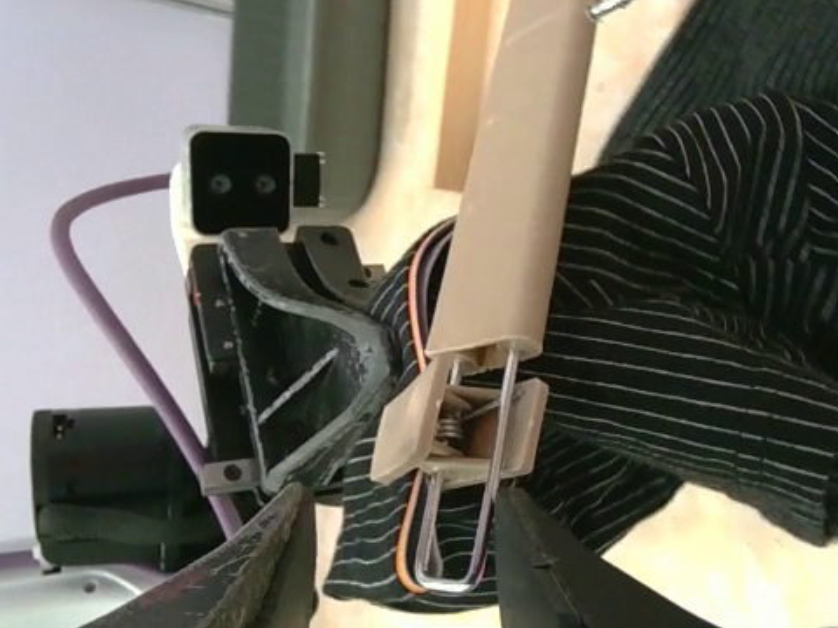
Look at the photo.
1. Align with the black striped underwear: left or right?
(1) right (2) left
(1) right
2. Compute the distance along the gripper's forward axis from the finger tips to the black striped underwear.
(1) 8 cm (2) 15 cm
(1) 8 cm
